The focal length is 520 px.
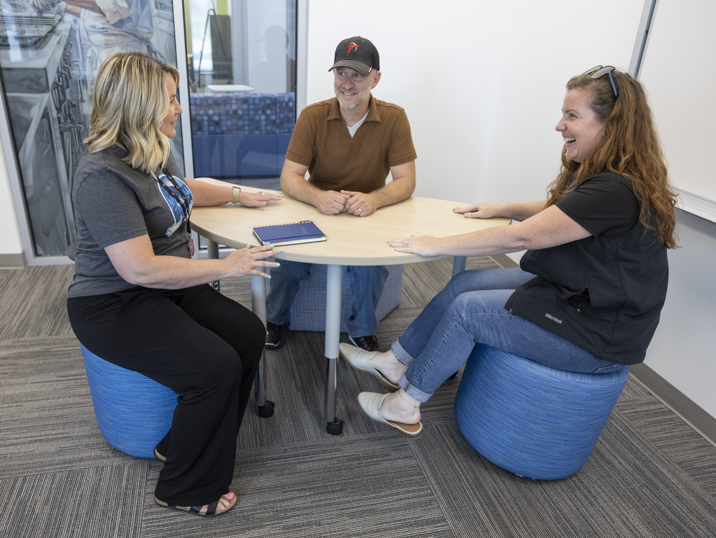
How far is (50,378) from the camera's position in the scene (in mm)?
2098

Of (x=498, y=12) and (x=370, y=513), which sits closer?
(x=370, y=513)

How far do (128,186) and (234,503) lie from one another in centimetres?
97

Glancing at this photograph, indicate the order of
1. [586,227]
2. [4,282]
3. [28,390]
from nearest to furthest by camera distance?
[586,227] → [28,390] → [4,282]

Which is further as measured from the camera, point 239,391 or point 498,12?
point 498,12

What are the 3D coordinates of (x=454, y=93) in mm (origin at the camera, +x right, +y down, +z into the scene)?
(590, -1080, 3188)

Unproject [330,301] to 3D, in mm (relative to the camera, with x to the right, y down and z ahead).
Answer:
(-91, 107, 1696)

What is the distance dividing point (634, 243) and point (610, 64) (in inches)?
53.7

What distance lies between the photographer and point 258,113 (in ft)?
10.1

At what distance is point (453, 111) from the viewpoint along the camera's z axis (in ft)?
10.6

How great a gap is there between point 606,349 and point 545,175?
1564 millimetres

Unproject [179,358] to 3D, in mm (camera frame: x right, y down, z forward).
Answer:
(-486, 244, 1413)

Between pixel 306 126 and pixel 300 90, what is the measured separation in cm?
99

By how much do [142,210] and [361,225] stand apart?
0.72 metres

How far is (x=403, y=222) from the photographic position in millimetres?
1877

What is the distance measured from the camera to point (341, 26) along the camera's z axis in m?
2.84

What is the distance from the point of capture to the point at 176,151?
3045mm

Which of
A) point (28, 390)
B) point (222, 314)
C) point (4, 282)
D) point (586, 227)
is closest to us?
point (586, 227)

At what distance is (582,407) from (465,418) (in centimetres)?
40

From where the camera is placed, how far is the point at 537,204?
1.92 metres

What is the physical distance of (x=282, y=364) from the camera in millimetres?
2281

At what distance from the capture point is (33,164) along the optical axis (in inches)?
113

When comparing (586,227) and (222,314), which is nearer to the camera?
(586,227)
